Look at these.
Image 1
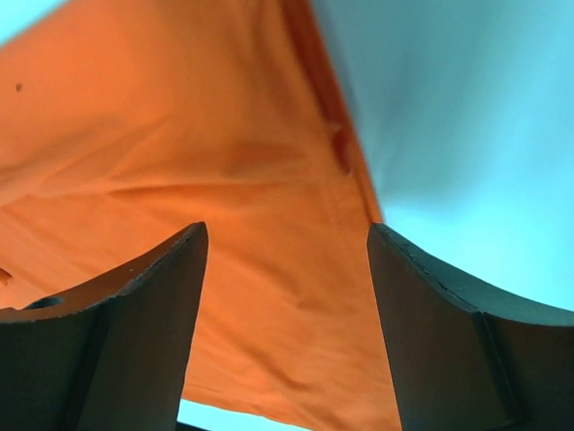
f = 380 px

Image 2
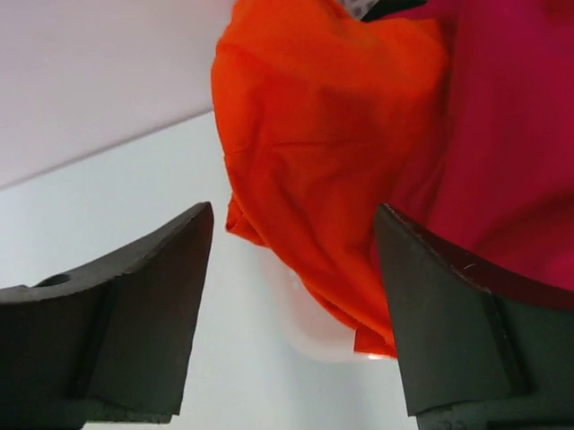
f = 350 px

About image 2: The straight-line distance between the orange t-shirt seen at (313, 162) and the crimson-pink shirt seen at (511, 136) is 9.6 cm.
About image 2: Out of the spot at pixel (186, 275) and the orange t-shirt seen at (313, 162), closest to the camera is the spot at pixel (186, 275).
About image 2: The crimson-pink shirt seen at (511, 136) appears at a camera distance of 15.8 cm.
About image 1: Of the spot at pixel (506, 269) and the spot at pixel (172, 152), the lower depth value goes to the spot at pixel (506, 269).
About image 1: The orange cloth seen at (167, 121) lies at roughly 17.2 cm from the camera.
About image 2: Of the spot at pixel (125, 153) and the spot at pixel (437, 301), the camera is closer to the spot at pixel (437, 301).
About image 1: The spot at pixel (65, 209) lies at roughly 25.2 cm from the camera.
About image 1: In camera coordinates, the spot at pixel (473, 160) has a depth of 13.3 cm.
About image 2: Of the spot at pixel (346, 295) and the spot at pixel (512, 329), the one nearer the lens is the spot at pixel (512, 329).
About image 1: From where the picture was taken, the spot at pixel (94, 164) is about 20.9 cm away.
